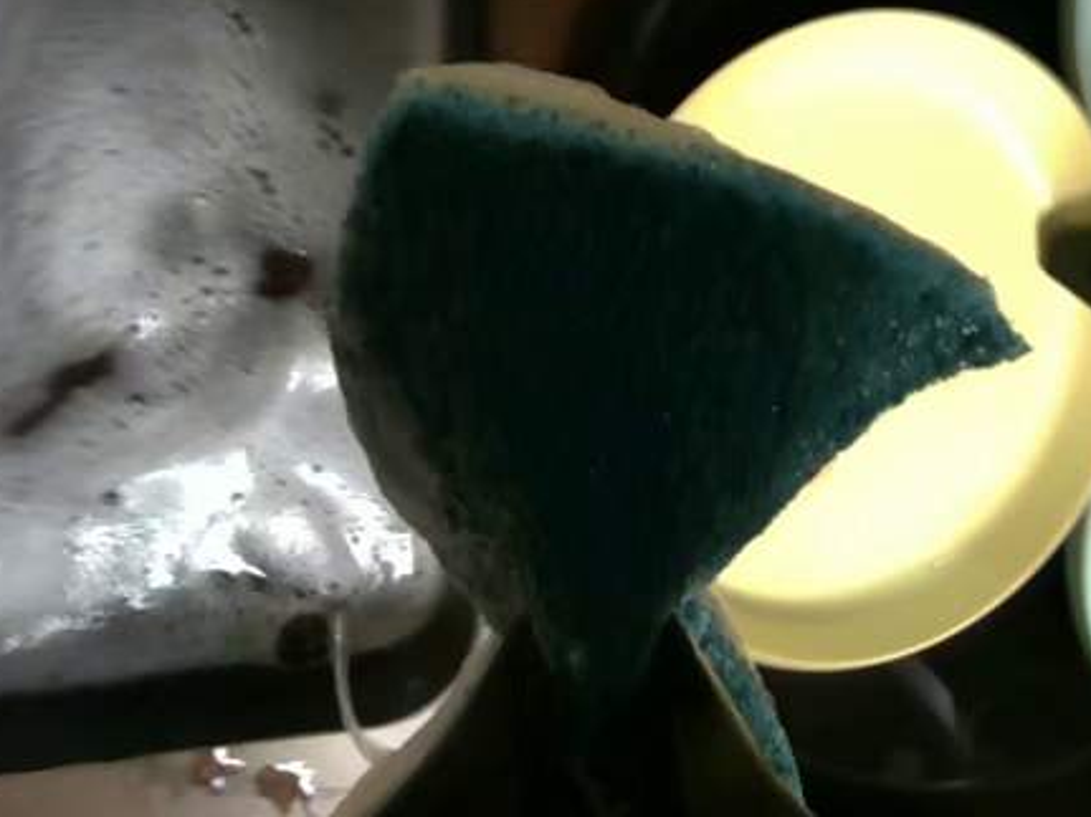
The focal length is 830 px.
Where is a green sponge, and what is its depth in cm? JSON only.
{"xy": [616, 337], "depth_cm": 8.2}
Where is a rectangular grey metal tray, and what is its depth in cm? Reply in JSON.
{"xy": [36, 287], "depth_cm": 17.9}
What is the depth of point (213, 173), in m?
0.186
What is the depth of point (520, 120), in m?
0.084
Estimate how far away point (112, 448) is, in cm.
18.8
